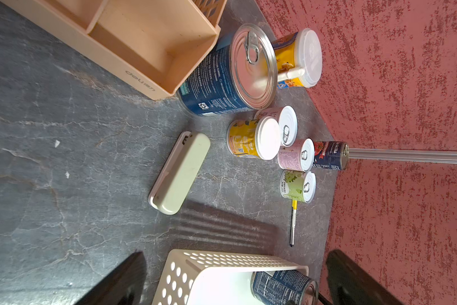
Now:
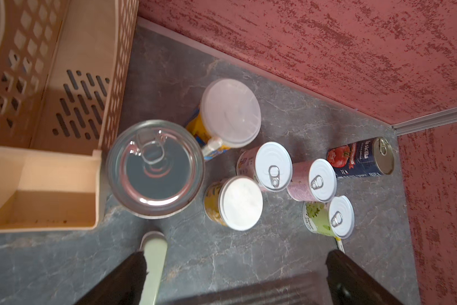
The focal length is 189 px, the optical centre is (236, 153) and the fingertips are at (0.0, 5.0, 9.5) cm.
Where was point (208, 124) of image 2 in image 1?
[297, 56]
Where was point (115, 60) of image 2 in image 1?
out of view
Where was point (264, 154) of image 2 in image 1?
[285, 114]
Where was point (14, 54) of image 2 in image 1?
out of view
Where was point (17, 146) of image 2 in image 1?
out of view
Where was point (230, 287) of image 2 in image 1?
[226, 209]
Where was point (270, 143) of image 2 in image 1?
[289, 108]
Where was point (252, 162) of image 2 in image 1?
[276, 115]
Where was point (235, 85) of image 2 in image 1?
[316, 40]
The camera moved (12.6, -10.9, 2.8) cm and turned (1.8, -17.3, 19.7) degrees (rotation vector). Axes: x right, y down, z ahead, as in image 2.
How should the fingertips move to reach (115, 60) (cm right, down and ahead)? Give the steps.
Same point in image 1: out of view, so can't triangulate
Depth by eye ≈ 19.1 cm
Right of the camera ≈ -12.3 cm
Down from the camera ≈ -8.8 cm
From the fingertips = (right, down, depth) - fingertips = (-12.3, -8.8, 19.1) - (0.0, 5.0, 9.5) = (-12.3, -13.8, 9.6) cm
Between the fingers? no
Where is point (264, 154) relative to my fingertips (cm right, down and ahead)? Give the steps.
Same point in image 1: (285, 114)
Lens distortion: small
With the camera's turn undone = (285, 114) rotated by (-1.8, 17.3, -19.7) degrees = (333, 89)
Shift in x = 333 - 264 = 69 px
Pixels from centre = 333 - 236 = 97 px
Depth = (focal length · move right - pixels from centre · move ahead) / shift = (189 · 12.6 - 97 · 2.8) / 69 = (2381.4 - 271.6) / 69 = 2109.8 / 69 = 30.6 cm
Right of the camera = (x - centre x) · depth / focal length = (264 - 236) · 30.6 / 189 = 4.5 cm
Down from the camera = (y - centre y) · depth / focal length = (154 - 153) · 30.6 / 189 = 0.2 cm
From the fingertips = (right, down, depth) - fingertips = (4.5, 0.2, 30.6) - (0.0, 5.0, 9.5) = (4.5, -4.8, 21.1) cm
Between the fingers? no
